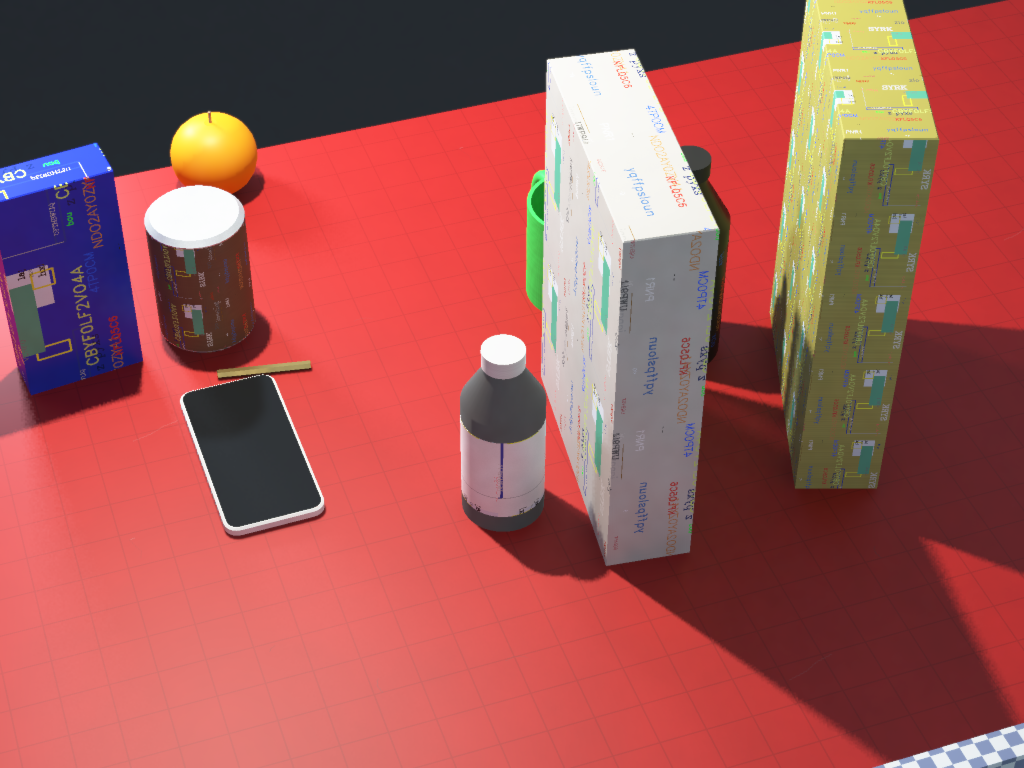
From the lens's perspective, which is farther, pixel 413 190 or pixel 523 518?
pixel 413 190

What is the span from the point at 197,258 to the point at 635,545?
38.8 centimetres

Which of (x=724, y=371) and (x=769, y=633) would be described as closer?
(x=769, y=633)

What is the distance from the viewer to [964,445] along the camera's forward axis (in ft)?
4.935

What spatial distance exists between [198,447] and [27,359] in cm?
14.8

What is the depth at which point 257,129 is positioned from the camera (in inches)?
120.19

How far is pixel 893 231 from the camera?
131.1 cm

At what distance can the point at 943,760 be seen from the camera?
1.169 m

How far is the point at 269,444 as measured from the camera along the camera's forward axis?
149.0 cm

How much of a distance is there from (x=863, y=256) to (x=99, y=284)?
557mm

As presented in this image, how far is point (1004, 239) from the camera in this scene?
1.681m

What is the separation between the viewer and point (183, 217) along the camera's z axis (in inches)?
59.84

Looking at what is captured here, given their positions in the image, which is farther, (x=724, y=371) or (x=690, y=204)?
(x=724, y=371)

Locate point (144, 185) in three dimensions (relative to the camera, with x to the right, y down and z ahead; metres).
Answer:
(-0.309, -0.167, 1.729)

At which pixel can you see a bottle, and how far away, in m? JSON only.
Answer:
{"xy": [503, 439], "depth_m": 1.378}

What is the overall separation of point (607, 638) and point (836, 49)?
0.415 m

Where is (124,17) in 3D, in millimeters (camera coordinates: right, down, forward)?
(-617, -583, 3273)

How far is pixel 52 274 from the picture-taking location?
4.845 feet
